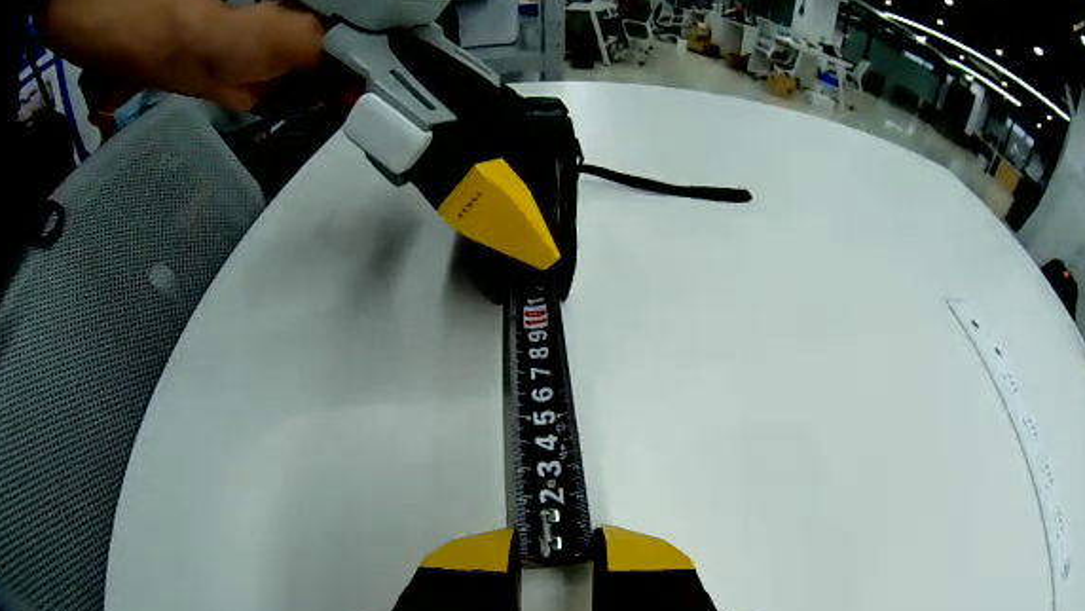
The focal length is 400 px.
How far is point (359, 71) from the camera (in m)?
0.119
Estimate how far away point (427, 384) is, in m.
0.170
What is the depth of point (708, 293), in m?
0.211
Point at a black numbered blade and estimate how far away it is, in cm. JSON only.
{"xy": [551, 520], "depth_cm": 11.0}
